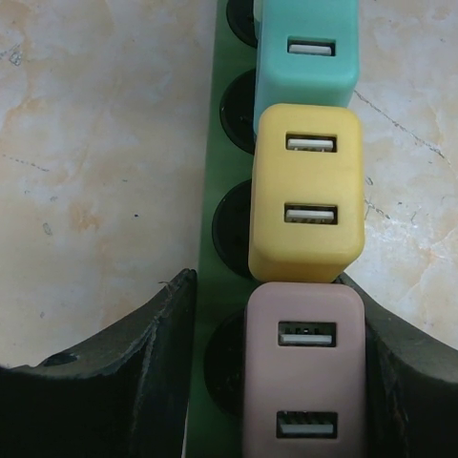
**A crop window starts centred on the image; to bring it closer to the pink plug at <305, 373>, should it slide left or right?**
right

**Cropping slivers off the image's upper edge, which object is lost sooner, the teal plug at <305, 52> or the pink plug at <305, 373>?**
the teal plug

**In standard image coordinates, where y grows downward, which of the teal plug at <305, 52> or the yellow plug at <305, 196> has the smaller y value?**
the teal plug

